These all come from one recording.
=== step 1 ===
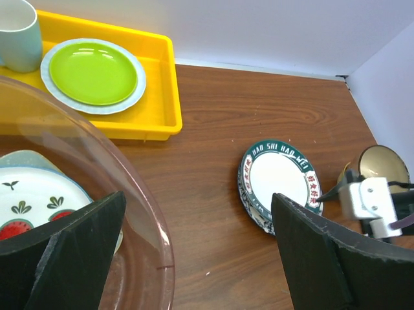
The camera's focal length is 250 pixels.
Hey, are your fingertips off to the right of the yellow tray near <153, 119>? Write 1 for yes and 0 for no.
1
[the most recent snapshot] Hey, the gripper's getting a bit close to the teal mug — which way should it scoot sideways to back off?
Right.
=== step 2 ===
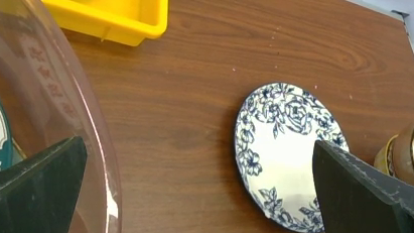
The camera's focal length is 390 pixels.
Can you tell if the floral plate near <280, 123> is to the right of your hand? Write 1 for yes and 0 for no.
1
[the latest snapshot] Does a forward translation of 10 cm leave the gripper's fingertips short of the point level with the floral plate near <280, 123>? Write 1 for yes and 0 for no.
1
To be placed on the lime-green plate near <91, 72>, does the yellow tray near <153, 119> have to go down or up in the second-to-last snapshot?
Up.
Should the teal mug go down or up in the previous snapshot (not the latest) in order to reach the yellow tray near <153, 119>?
Down.
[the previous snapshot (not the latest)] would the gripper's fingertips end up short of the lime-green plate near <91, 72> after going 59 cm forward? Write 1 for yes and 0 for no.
0
